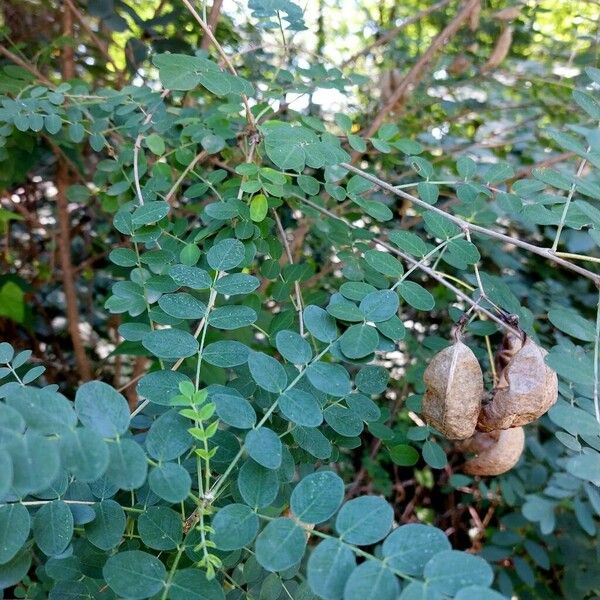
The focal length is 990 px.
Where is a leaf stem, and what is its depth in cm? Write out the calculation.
Location: (262, 422)
Edges: (210, 492), (328, 344)
Apparent span = √((328 − 210)² + (492 − 344)²) = 189 px
True span ≈ 8.8 cm
Depth = focal length × true span / apparent span = 990 × 8.8 / 189 = 46.1 cm
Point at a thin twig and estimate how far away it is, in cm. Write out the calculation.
Location: (416, 263)
Edges: (294, 195), (516, 331)
Apparent span = √((516 − 294)² + (331 − 195)²) = 260 px
True span ≈ 14.3 cm
Depth = focal length × true span / apparent span = 990 × 14.3 / 260 = 54.5 cm
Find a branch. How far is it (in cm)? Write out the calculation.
Location: (68, 269)
Edges: (58, 159), (82, 379)
Apparent span = √((82 − 58)² + (379 − 159)²) = 221 px
True span ≈ 20.7 cm
Depth = focal length × true span / apparent span = 990 × 20.7 / 221 = 92.7 cm
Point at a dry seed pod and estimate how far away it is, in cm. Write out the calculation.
Location: (453, 392)
Edges: (451, 439), (457, 341)
Apparent span = √((457 − 451)² + (439 − 341)²) = 98 px
True span ≈ 5.3 cm
Depth = focal length × true span / apparent span = 990 × 5.3 / 98 = 53.5 cm
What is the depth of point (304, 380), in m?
0.497
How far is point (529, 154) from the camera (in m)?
1.078
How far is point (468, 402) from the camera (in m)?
0.527
